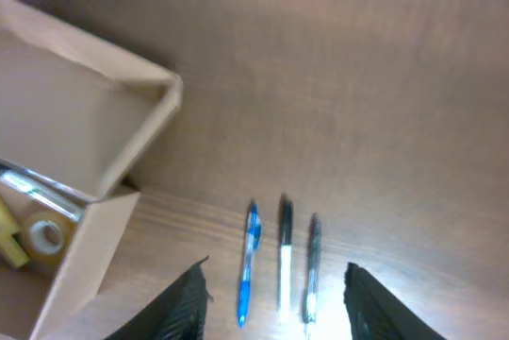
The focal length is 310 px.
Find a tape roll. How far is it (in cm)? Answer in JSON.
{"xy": [47, 228], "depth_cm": 33.9}
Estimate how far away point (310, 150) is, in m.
0.362
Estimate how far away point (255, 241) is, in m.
0.360
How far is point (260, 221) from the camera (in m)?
0.361
